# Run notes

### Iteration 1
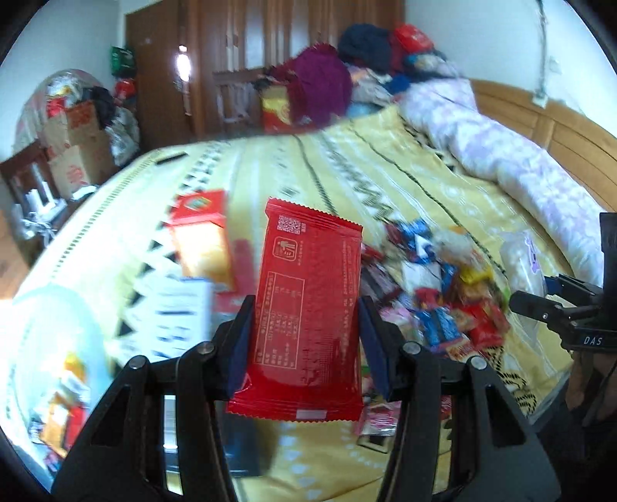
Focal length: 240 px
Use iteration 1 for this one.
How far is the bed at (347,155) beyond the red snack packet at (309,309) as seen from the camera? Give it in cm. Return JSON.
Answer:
{"answer_cm": 81.9}
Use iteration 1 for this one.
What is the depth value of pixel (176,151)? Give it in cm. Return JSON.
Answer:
{"answer_cm": 100.3}

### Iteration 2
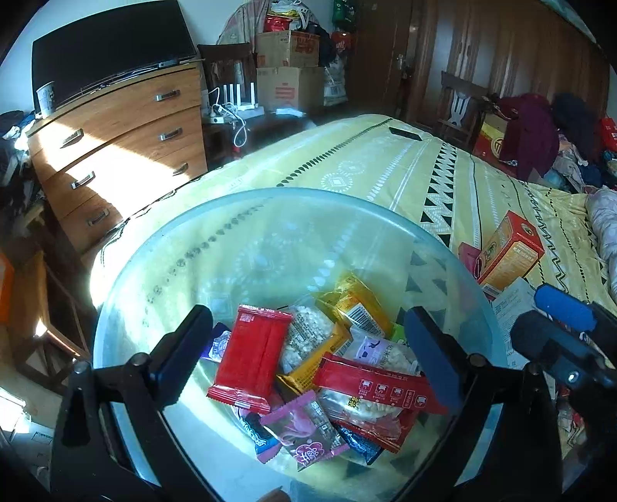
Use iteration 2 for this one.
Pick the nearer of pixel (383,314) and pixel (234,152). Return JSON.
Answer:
{"answer": "pixel (383,314)"}
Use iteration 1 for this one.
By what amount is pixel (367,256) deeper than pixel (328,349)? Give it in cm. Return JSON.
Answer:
{"answer_cm": 30.0}
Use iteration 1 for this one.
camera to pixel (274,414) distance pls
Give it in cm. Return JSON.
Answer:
{"answer_cm": 8.1}
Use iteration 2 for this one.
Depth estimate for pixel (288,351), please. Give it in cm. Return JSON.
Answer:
{"answer_cm": 23.2}
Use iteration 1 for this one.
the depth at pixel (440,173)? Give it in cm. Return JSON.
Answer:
{"answer_cm": 75.0}
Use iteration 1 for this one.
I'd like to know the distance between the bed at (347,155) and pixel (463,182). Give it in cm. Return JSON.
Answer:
{"answer_cm": 48.3}
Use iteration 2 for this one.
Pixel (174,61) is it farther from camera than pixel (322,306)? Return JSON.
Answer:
{"answer": true}
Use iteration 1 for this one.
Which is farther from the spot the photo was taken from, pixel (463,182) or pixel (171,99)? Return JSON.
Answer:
{"answer": "pixel (171,99)"}
